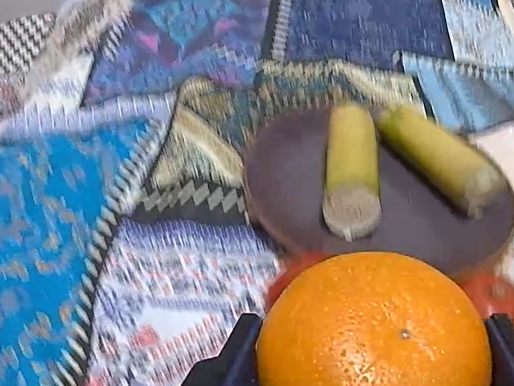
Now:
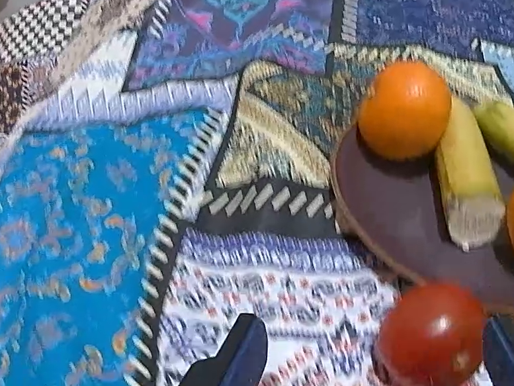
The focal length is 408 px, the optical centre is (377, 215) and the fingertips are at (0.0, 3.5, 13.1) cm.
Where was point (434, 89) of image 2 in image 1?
[345, 98]
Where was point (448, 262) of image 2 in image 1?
[335, 245]
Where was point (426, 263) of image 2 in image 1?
[314, 247]
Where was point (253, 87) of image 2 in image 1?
[188, 101]
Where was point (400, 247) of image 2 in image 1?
[295, 233]
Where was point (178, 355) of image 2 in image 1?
[110, 320]
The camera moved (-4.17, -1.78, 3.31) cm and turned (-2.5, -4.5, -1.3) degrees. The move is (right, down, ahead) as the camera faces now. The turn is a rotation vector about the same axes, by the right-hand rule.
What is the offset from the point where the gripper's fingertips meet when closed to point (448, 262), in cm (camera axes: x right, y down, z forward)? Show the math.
Same point in image 1: (335, 245)
Lens distortion: small
Without the rotation = (335, 245) rotated by (2.5, 4.5, 1.3) degrees = (367, 226)
Disparity in x = 367 - 448 = -81 px
Pixels from centre = 367 - 377 = -10 px
Depth = (focal length * move right - pixels from centre * move ahead) / disparity = (408 * (-4.17) - (-10) * 3.31) / (-81) = (-1701.36 - (-33.1)) / (-81) = -1668.26 / (-81) = 20.6 cm
Right of the camera = (x - centre x) * depth / focal length = (448 - 377) * 20.6 / 408 = 3.6 cm
Down from the camera = (y - centre y) * depth / focal length = (262 - 215) * 20.6 / 408 = 2.4 cm
Offset = (right, down, depth) - fingertips = (3.6, 2.4, 20.6) - (0.0, 3.5, 13.1) = (3.6, -1.1, 7.5) cm
Between the fingers? no
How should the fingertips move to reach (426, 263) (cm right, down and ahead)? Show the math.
Same point in image 1: (314, 247)
Lens distortion: small
Without the rotation = (314, 247) rotated by (2.5, 4.5, 1.3) degrees = (346, 228)
Disparity in x = 346 - 426 = -80 px
Pixels from centre = 346 - 377 = -31 px
Depth = (focal length * move right - pixels from centre * move ahead) / disparity = (408 * (-4.17) - (-31) * 3.31) / (-80) = (-1701.36 - (-102.61)) / (-80) = -1598.75 / (-80) = 20.0 cm
Right of the camera = (x - centre x) * depth / focal length = (426 - 377) * 20.0 / 408 = 2.4 cm
Down from the camera = (y - centre y) * depth / focal length = (263 - 215) * 20.0 / 408 = 2.4 cm
Offset = (right, down, depth) - fingertips = (2.4, 2.4, 20.0) - (0.0, 3.5, 13.1) = (2.4, -1.1, 6.9) cm
Between the fingers? no
